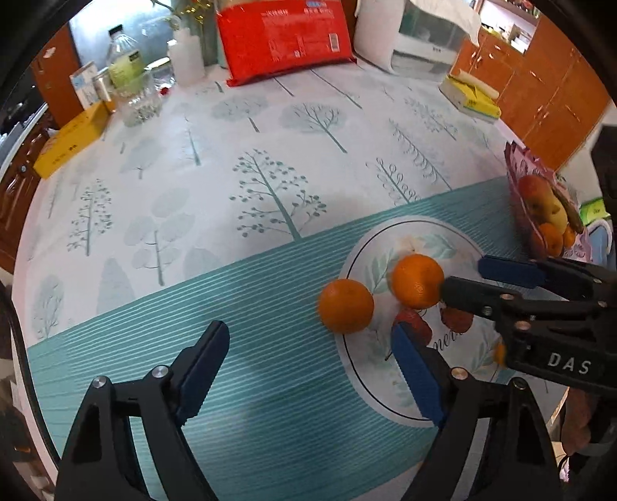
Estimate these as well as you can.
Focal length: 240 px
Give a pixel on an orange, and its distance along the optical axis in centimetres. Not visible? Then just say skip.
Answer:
(346, 305), 15 cm
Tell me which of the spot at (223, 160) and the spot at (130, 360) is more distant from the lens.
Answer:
The spot at (223, 160).
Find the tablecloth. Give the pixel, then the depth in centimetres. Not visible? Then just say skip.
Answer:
(270, 385), 15 cm
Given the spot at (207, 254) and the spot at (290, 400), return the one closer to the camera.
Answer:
The spot at (290, 400).
